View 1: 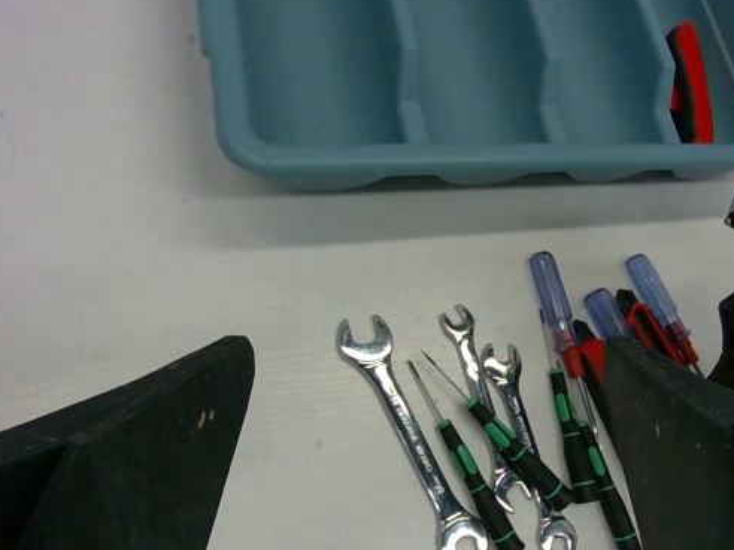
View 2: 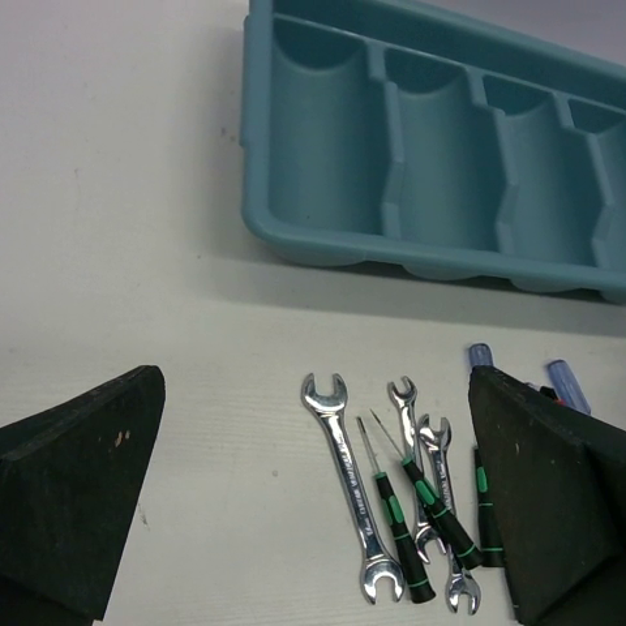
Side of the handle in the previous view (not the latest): right.
